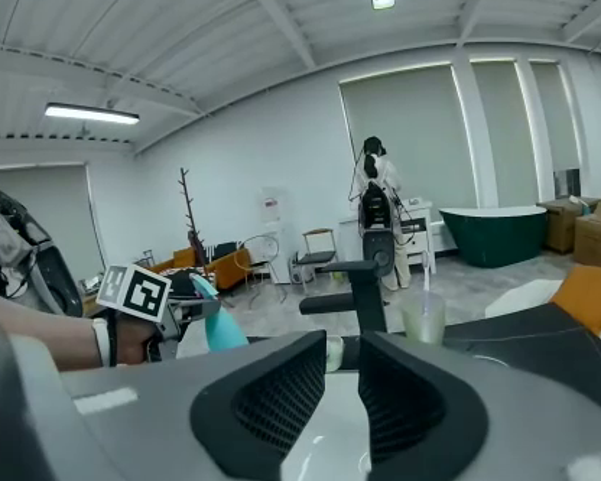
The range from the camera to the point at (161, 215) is 11.9 feet.
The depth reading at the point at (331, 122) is 7.9 feet.
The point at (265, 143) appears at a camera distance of 9.0 feet.
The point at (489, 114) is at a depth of 5.7 feet.
